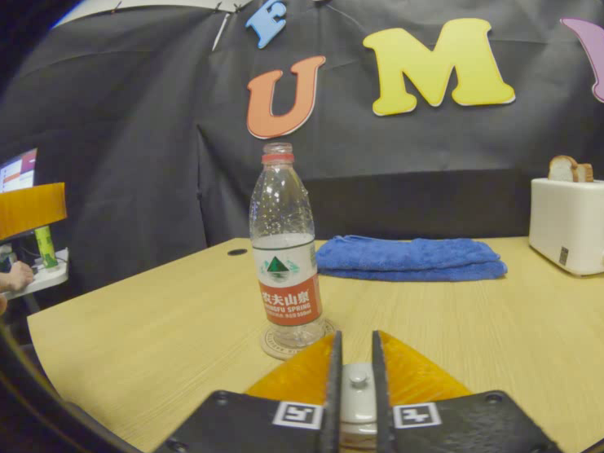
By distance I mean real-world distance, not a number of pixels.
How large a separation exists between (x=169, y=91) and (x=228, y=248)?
31.04 inches

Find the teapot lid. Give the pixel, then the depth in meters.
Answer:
[356,398], 0.078 meters

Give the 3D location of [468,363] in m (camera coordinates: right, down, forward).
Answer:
(0.140, 0.146, 0.169)

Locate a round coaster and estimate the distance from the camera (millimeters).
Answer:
[271, 345], 249 millimeters

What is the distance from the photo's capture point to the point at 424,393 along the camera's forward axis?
0.230ft

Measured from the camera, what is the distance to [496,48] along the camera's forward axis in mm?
342

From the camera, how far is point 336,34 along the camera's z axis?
0.62 meters

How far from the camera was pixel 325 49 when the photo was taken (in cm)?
64.9

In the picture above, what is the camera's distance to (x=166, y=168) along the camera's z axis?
0.89 metres

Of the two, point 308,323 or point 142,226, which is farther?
point 142,226

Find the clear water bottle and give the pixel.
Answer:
[284,247]

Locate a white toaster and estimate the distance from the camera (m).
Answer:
[578,224], 0.212 m

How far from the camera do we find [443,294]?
12.34 inches

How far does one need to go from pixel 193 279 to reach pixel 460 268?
0.51 meters

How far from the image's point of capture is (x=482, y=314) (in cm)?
24.0

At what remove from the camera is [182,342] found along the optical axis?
270mm

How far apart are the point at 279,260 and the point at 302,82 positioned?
720 millimetres

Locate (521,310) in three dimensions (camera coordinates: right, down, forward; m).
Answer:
(0.254, 0.122, 0.214)

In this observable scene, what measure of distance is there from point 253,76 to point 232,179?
1.504ft

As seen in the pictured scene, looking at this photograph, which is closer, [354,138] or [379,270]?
[379,270]

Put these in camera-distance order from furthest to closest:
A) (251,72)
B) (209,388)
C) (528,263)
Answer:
(251,72), (528,263), (209,388)

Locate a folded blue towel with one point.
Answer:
(408, 257)
